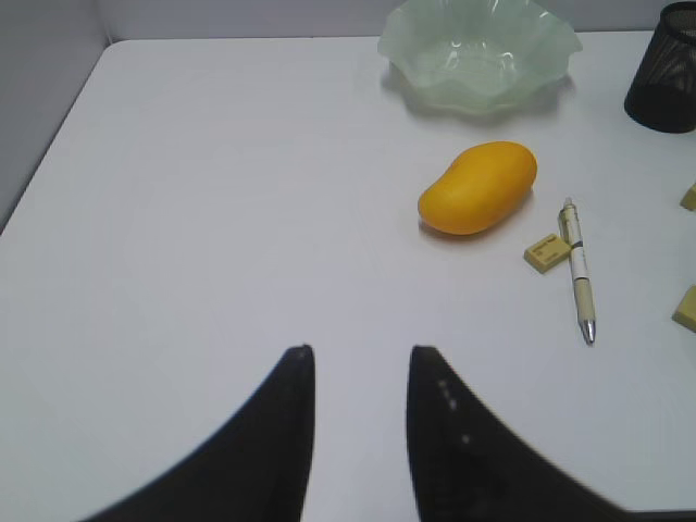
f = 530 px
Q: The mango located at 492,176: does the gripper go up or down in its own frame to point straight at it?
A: down
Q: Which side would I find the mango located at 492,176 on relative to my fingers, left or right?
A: right
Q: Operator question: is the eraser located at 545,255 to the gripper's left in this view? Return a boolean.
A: false
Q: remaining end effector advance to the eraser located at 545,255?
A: 300 millimeters
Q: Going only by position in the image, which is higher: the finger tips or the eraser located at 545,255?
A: the eraser located at 545,255
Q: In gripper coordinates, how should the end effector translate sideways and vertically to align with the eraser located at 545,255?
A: 154 millimeters to the right / 91 millimeters down
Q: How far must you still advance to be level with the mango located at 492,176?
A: 327 millimeters
